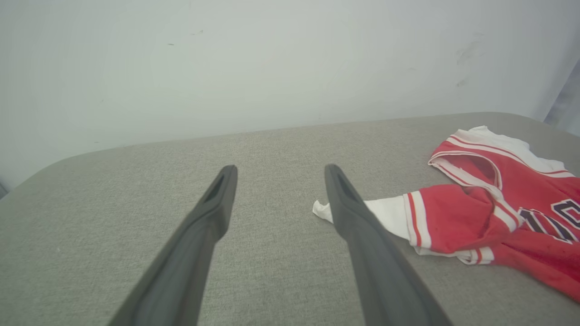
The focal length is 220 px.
**Question:** What's the camera depth reading for pixel <140, 83>, in centimeters? Number only.
**Answer:** 53.9

**Question:** Estimate how far from the lens pixel <415, 125> is. Answer in centimeters. Number only.
**Answer:** 45.1

**Question:** How far is pixel <56, 68> from where the picture was taken, in centimeters? Number only.
**Answer:** 48.8

**Question:** What's the depth to pixel <509, 252>, in centimeters? Number only.
**Answer:** 18.8

**Question:** Compute the depth of pixel <389, 144> in camera coordinates. Answer in centimeters. Number only.
**Answer:** 37.3

**Question:** Pixel <415, 125> is how far from pixel <56, 68>, in centimeters? Number only.
**Answer:** 81.3

**Question:** How far into the scene is pixel <395, 38>, counting from the camera, in centimeters? Number only.
**Answer:** 59.7

**Question:** What is the distance between the camera and pixel <413, 171>, in centimeters? Number only.
**Answer:** 30.5

